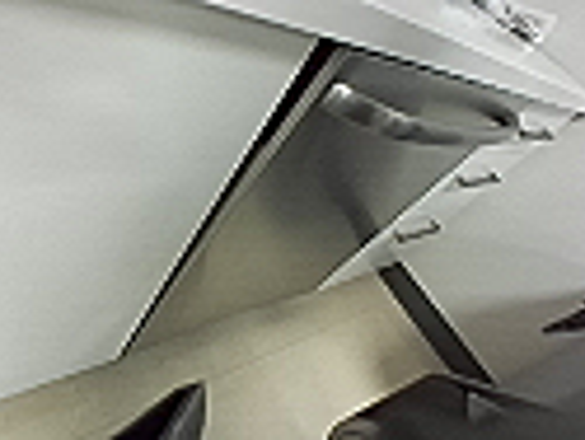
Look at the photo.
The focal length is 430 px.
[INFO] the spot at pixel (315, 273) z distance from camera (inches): 44.6
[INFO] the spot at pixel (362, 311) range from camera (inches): 58.9
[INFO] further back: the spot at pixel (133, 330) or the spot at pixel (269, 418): spot at pixel (269, 418)
